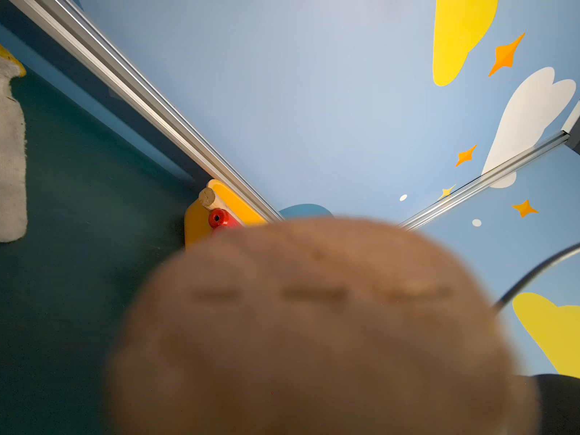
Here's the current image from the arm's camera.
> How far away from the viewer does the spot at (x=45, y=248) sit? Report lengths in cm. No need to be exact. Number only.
20
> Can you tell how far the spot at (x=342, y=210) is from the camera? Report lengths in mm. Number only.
664
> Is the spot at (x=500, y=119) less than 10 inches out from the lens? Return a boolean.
False
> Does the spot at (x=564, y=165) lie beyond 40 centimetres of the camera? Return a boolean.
True
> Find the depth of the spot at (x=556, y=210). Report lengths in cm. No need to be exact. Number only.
66
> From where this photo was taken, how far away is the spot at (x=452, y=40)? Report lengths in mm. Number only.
421
